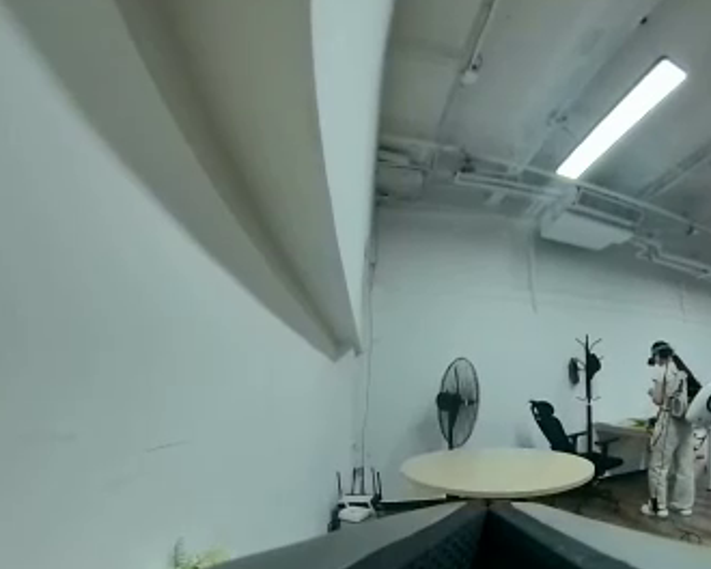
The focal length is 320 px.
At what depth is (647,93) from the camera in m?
1.296

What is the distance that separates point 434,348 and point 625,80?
272.3cm

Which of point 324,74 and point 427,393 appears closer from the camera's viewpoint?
point 324,74

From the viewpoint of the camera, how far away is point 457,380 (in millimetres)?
2634

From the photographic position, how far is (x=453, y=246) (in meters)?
3.325

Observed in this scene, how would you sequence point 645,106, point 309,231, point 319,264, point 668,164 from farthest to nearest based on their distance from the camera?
point 668,164
point 645,106
point 319,264
point 309,231

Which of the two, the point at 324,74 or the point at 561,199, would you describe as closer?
the point at 324,74

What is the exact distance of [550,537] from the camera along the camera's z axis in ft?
0.190

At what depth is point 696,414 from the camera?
1423 mm

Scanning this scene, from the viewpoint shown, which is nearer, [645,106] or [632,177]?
[645,106]

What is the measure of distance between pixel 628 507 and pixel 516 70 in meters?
3.574

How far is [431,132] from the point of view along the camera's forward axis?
2.433 m

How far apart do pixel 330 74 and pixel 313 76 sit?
0.091m

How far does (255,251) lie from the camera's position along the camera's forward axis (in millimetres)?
715

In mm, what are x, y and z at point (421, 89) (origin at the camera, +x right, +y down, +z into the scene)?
(356, -1314, 2076)

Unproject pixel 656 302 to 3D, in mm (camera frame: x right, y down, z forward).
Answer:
(3677, 66, 2927)

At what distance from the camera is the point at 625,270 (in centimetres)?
310.2

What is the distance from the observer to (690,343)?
269.4cm

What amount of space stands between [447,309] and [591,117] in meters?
2.131

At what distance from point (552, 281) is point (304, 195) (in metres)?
3.328

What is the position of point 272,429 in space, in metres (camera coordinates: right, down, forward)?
(-0.235, 0.370, 0.837)

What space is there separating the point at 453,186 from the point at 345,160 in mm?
2704

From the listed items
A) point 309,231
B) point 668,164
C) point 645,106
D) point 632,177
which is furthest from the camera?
point 632,177
